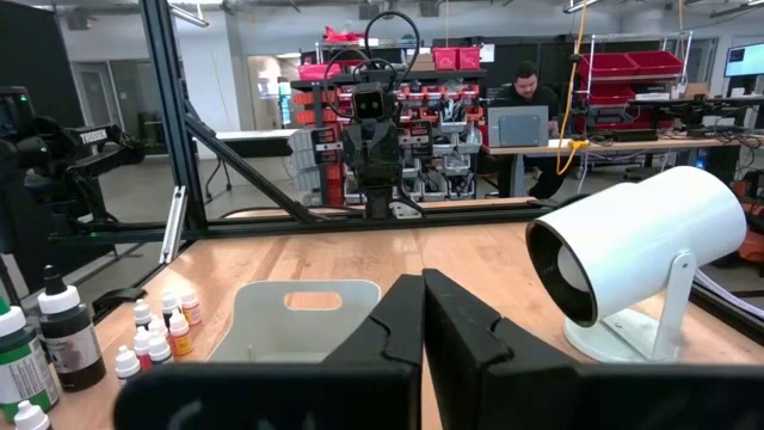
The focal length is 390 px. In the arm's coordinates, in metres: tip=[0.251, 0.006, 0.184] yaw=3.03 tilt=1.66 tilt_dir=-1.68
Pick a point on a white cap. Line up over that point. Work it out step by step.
White cap: pixel (30, 411)
Going straight down, the gripper lands: below the picture
Offset right in the picture ≈ -0.278 m
Offset up in the picture ≈ 0.133 m
Picture right, in the arm's axes = (cos(yaw), sin(yaw)) = (cos(3.03), sin(3.03)) = (-0.994, 0.111)
Picture up, in the arm's axes = (-sin(yaw), cos(yaw)) = (-0.111, -0.994)
Move = offset right * picture right + offset up * picture up = -0.278 * (-0.994, 0.111) + 0.133 * (-0.111, -0.994) = (0.262, -0.163) m
Target = tip + move = (0.251, 0.006) + (0.262, -0.163) = (0.513, -0.157) m
Distance to move = sqrt(0.262^2 + (-0.163)^2) = 0.309 m
Lined up before moving (within 0.02 m)? 0.309 >= 0.02, so no
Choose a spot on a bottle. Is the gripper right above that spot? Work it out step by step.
Bottle: pixel (67, 329)
Going straight down, the gripper lands: below the picture
Offset right in the picture ≈ -0.300 m
Offset up in the picture ≈ 0.203 m
Picture right, in the arm's axes = (cos(yaw), sin(yaw)) = (cos(3.03), sin(3.03)) = (-0.994, 0.111)
Picture up, in the arm's axes = (-sin(yaw), cos(yaw)) = (-0.111, -0.994)
Move = offset right * picture right + offset up * picture up = -0.300 * (-0.994, 0.111) + 0.203 * (-0.111, -0.994) = (0.276, -0.235) m
Target = tip + move = (0.251, 0.006) + (0.276, -0.235) = (0.527, -0.229) m
Distance to move = sqrt(0.276^2 + (-0.235)^2) = 0.362 m
Lined up (within 0.02 m)? 0.362 >= 0.02, so no
